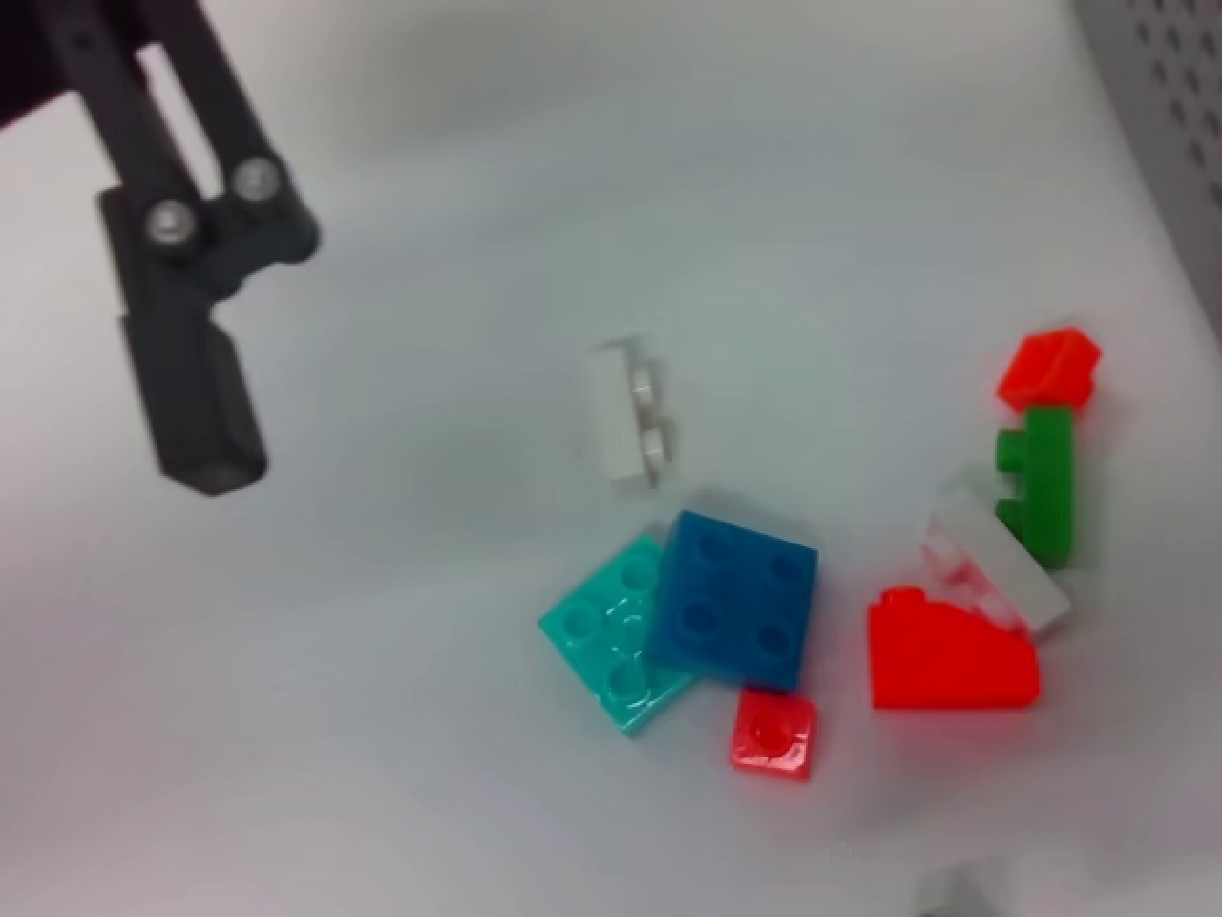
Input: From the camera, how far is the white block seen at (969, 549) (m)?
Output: 0.238 meters
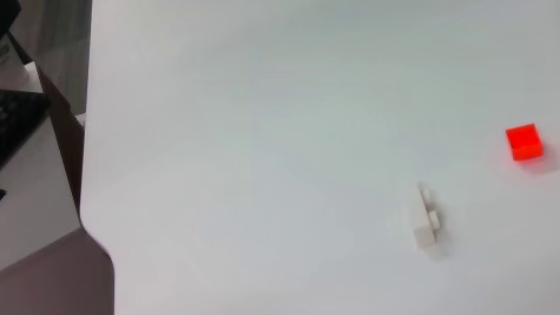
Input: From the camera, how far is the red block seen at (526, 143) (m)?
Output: 0.380 meters
